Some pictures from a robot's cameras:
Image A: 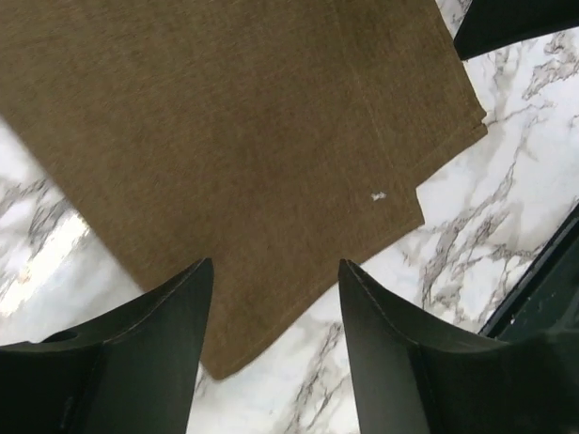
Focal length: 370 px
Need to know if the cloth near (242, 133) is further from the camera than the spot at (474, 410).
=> yes
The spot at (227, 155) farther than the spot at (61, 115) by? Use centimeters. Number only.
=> 3.8
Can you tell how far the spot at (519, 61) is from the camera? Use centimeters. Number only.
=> 28.9
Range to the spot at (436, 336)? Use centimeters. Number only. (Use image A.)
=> 7.4
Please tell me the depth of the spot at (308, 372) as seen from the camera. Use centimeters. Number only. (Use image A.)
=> 27.1
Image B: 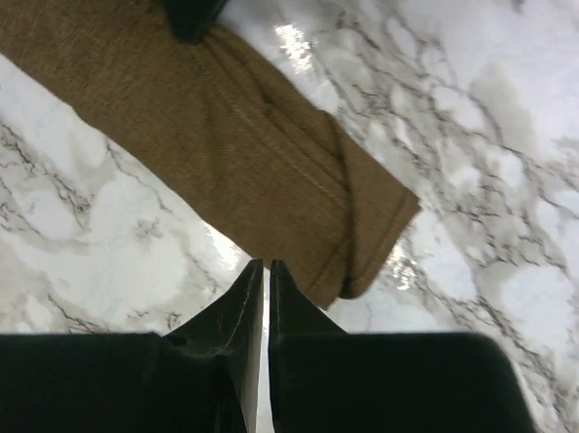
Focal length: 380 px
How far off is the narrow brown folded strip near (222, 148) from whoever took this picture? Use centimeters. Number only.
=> 20.3
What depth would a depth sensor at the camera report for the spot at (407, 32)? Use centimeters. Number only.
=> 20.1
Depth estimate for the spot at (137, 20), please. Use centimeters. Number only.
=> 19.0
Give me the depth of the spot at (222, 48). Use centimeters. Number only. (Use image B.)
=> 19.8
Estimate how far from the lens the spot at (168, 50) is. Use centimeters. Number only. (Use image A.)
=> 20.7
